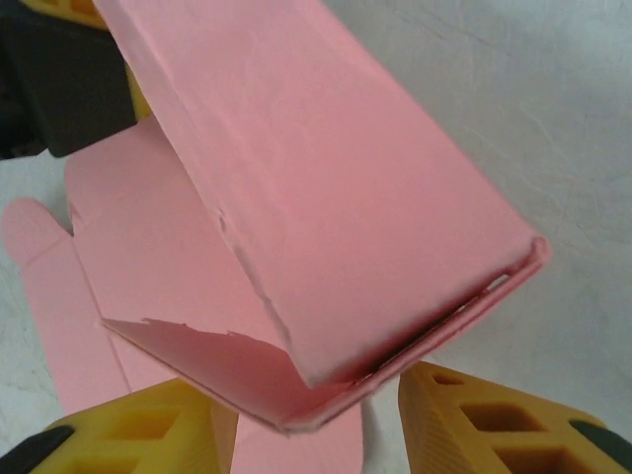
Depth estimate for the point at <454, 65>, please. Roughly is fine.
approx. 0.17 m
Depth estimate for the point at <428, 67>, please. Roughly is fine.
approx. 0.17 m
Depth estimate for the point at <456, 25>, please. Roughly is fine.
approx. 0.17 m
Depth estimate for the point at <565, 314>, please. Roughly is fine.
approx. 0.14 m
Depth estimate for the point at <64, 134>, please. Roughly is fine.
approx. 0.14 m
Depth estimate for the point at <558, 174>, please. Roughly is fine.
approx. 0.15 m
